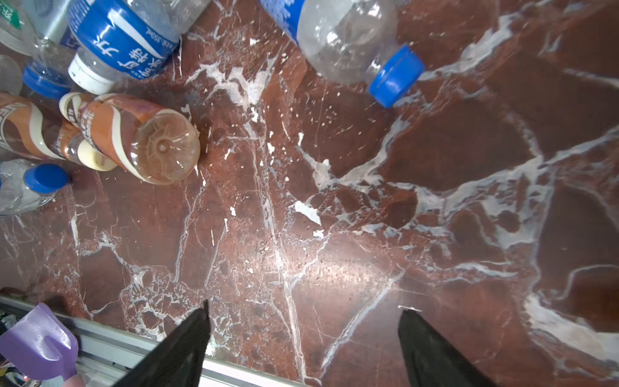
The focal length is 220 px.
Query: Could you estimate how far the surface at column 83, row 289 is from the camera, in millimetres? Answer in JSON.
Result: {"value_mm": 286}
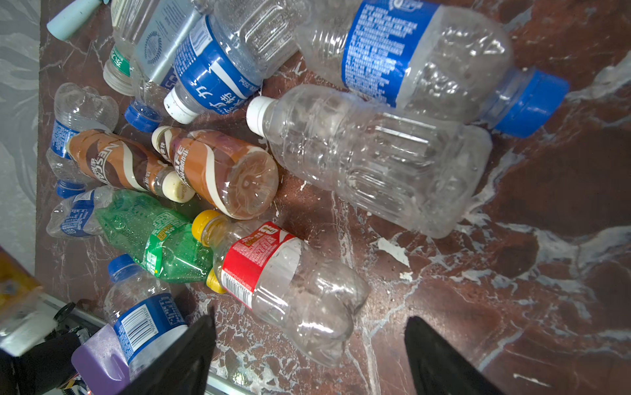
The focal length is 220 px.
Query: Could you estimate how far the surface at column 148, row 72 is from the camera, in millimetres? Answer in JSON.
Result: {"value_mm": 217}
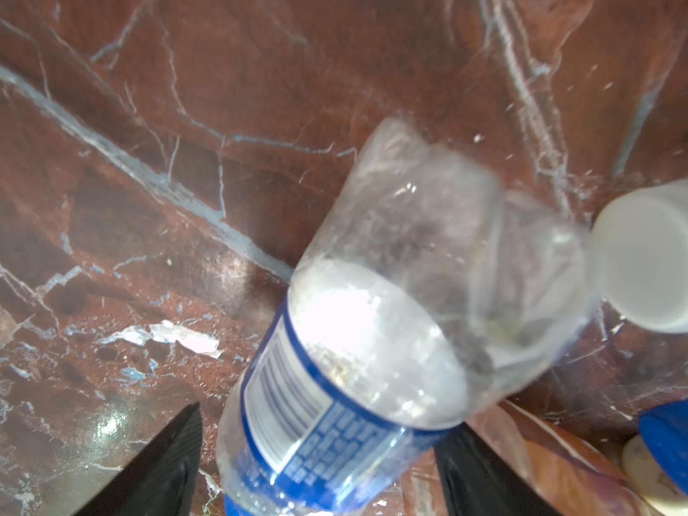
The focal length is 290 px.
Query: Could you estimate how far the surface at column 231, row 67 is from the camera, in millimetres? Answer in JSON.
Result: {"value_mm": 83}
